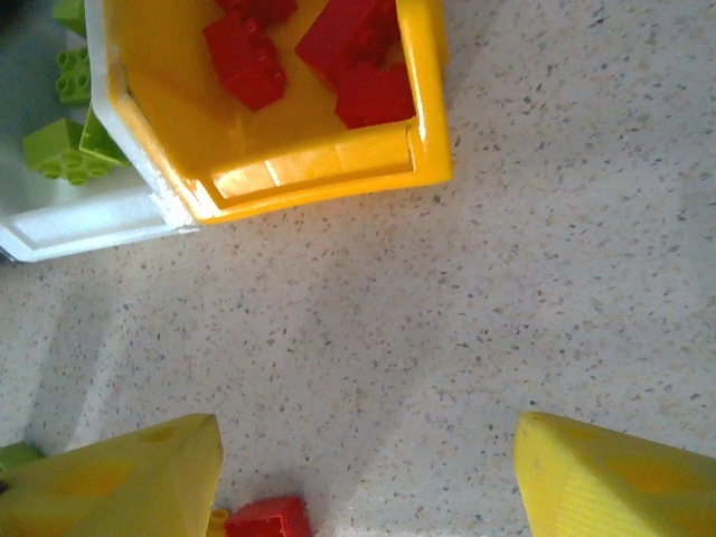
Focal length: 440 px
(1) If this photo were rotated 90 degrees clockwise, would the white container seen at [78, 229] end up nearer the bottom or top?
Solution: top
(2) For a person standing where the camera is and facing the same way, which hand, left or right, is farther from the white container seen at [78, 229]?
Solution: right
